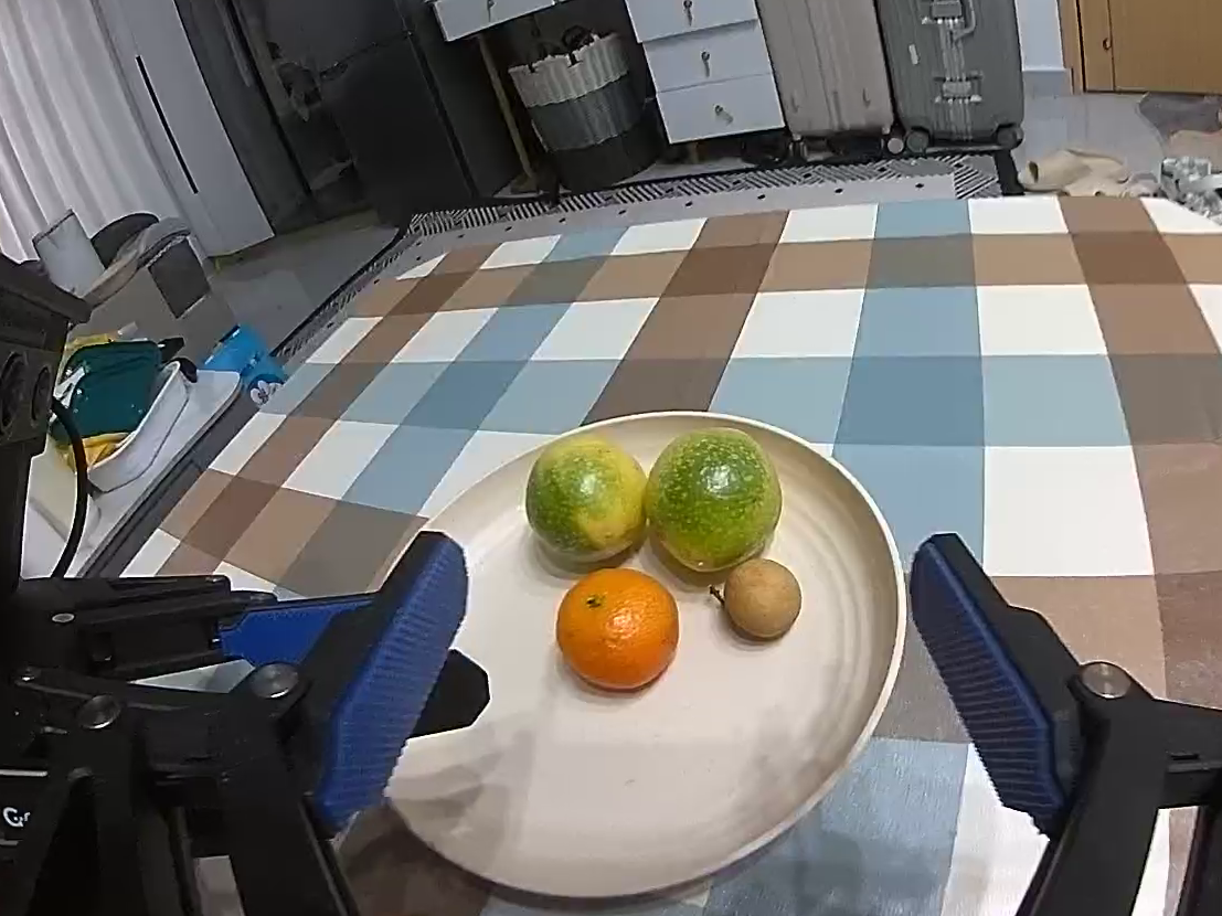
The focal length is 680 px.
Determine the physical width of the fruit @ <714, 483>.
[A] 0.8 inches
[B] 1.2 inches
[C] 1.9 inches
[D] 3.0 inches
C
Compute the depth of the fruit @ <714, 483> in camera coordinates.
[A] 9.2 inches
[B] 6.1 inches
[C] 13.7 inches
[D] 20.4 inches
A
